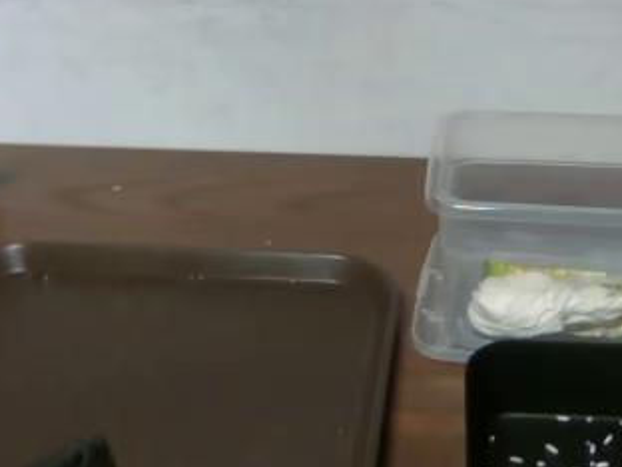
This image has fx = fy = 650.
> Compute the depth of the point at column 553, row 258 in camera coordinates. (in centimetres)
35.5 cm.
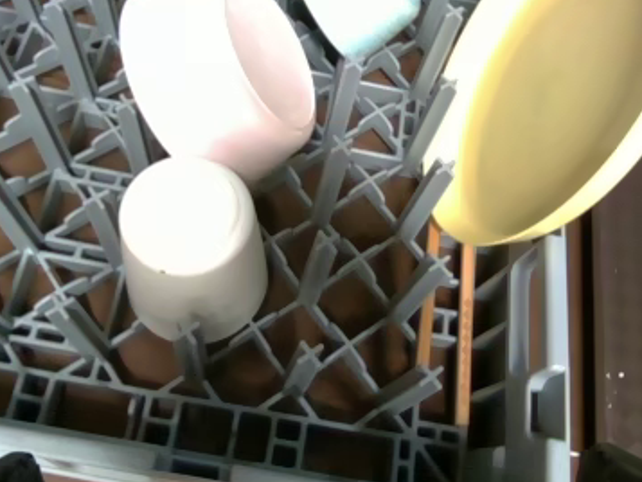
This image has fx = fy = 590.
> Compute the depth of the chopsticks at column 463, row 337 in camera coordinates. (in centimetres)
33.5 cm.
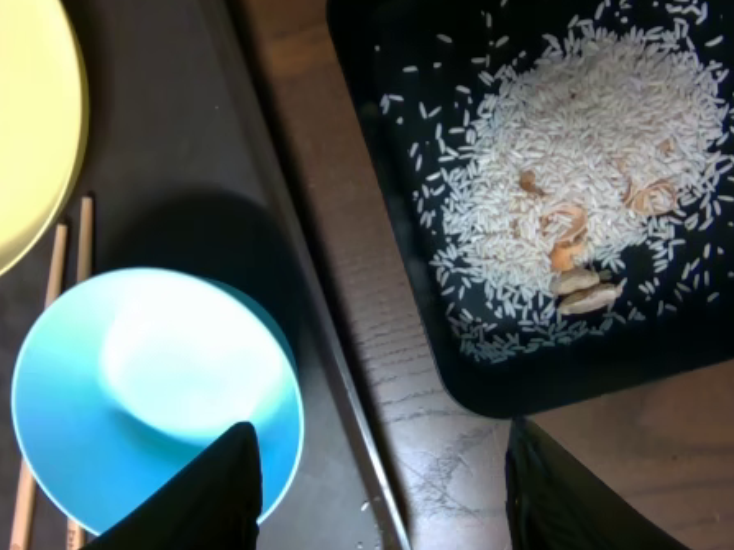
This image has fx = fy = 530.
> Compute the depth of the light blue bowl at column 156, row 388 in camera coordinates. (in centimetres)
26.0 cm.
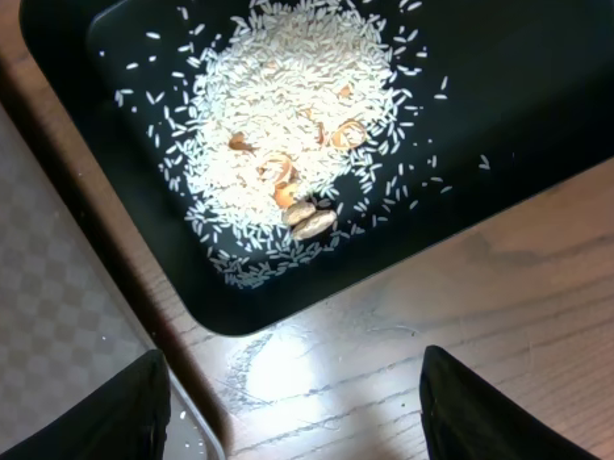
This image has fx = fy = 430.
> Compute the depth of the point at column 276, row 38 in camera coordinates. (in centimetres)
21.5 cm.
